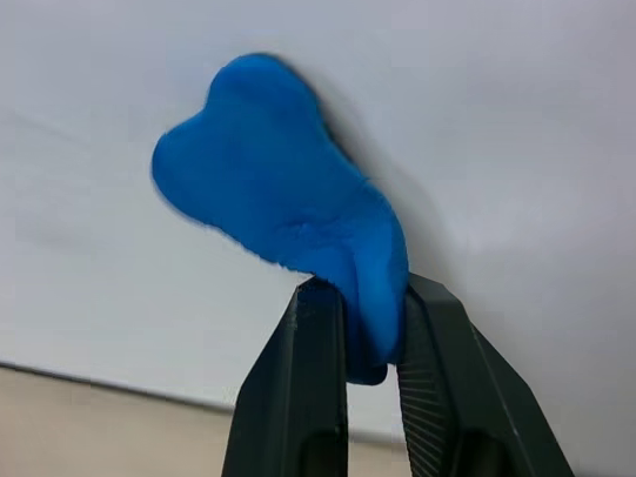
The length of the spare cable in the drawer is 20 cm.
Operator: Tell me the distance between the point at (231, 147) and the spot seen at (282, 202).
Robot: Estimated: 0.015m.
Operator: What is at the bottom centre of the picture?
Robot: A pair of gripper fingers
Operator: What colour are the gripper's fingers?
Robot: The gripper's fingers are black.
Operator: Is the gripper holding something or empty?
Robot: The gripper is holding something between its fingers.
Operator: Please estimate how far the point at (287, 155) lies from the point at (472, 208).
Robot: Approximately 0.045m.
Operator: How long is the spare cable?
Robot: The spare cable is 20 cm long.
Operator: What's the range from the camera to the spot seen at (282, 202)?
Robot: Approximately 0.093m.
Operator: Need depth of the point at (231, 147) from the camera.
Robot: About 0.093m.
